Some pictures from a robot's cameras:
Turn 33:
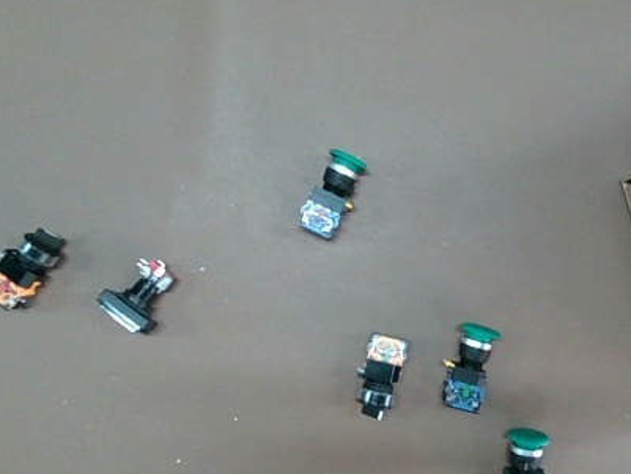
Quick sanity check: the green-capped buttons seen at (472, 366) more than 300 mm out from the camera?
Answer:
yes
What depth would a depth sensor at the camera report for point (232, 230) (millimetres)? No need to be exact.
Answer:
590
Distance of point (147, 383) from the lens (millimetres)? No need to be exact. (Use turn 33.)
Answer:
585
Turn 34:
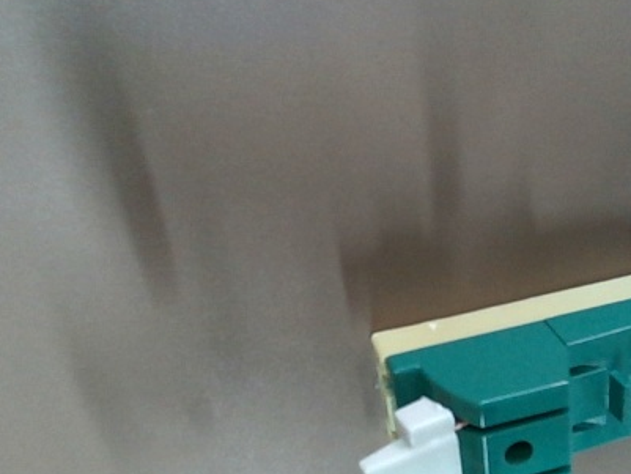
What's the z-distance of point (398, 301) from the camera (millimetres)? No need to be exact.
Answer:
194
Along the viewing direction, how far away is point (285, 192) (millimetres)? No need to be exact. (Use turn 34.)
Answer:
178
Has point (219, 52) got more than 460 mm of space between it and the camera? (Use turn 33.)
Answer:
yes
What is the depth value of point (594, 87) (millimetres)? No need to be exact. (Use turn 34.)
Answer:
178
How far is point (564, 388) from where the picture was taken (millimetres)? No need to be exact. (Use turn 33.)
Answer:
555
